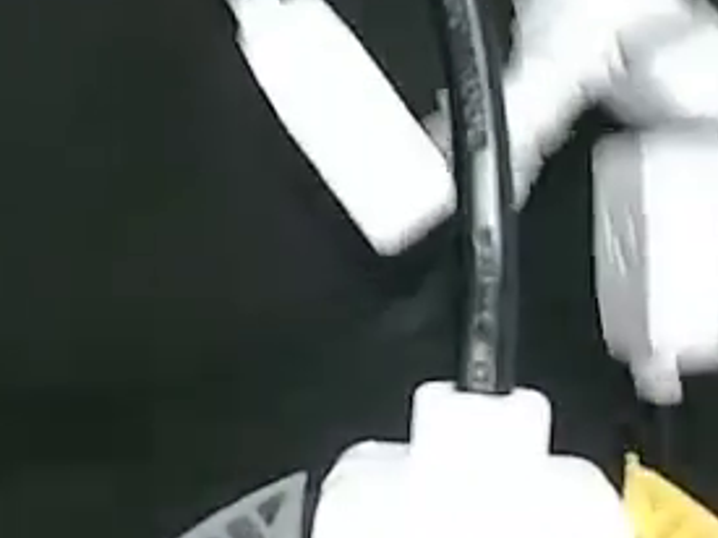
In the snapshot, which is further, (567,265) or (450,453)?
(567,265)

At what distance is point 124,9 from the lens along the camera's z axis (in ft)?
0.833

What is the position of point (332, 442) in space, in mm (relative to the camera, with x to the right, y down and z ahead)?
(-6, 39, 263)

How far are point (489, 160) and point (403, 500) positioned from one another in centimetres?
3.8

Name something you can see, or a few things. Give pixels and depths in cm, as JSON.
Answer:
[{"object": "long plug", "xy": [348, 139], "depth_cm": 24.7}, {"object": "two-prong plug", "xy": [669, 249], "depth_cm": 27.1}]

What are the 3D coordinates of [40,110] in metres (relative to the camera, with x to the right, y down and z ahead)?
(-0.065, -0.032, 0.248)

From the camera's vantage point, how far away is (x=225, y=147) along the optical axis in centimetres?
25.9

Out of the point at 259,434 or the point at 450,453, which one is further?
the point at 259,434

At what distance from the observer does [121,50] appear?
0.253m

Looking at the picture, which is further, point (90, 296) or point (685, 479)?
point (685, 479)

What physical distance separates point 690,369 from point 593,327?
0.094 feet

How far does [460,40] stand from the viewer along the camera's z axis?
129 mm

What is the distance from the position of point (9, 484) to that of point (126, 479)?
2.3 centimetres

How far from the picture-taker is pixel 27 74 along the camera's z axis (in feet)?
0.813

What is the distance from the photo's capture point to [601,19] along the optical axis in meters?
0.265

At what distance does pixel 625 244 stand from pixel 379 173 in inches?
2.63

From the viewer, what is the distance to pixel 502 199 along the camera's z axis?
127 mm

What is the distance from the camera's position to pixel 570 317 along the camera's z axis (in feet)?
0.924
